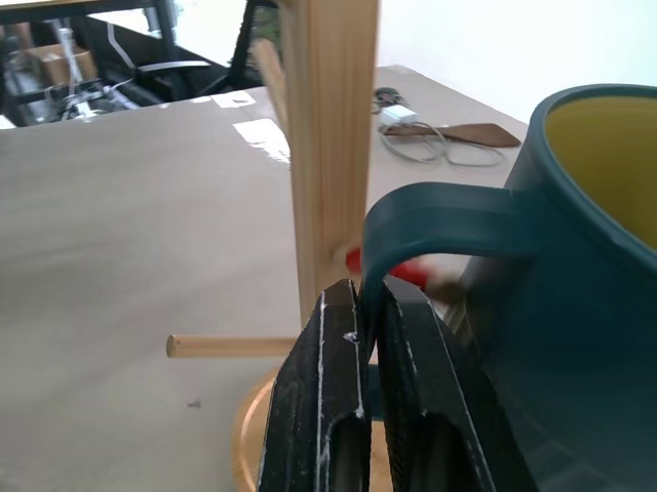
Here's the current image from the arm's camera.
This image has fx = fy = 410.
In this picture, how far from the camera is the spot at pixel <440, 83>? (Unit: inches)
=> 31 inches
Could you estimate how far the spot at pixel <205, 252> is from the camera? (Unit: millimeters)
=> 384 millimeters
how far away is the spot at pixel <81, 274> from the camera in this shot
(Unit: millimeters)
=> 360 millimeters
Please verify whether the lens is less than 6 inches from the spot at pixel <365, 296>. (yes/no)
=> yes
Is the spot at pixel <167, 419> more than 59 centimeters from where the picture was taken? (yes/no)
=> no
